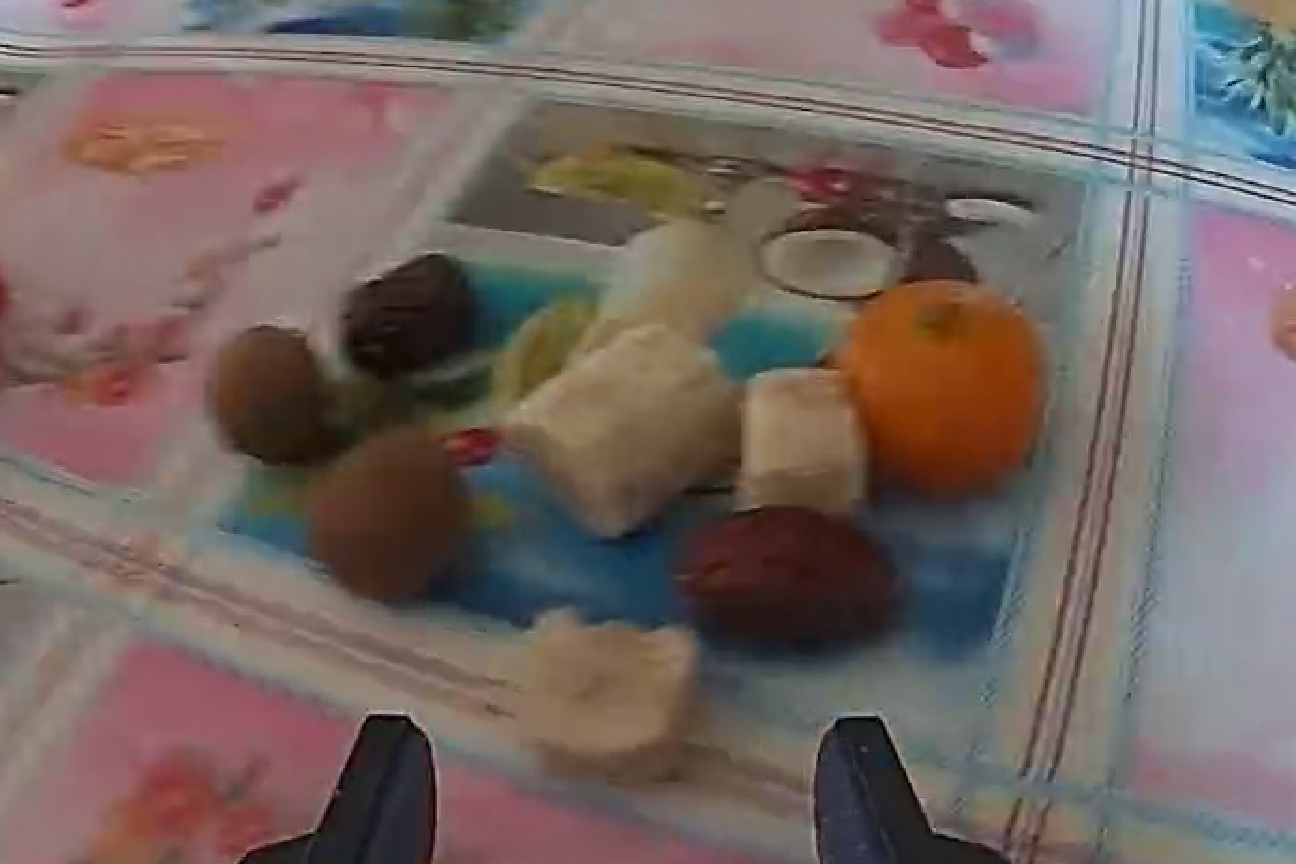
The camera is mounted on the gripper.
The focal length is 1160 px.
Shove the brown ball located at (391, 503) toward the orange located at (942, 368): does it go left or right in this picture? right
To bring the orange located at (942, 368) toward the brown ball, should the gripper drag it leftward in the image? yes
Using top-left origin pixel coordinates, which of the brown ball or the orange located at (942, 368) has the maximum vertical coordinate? the brown ball
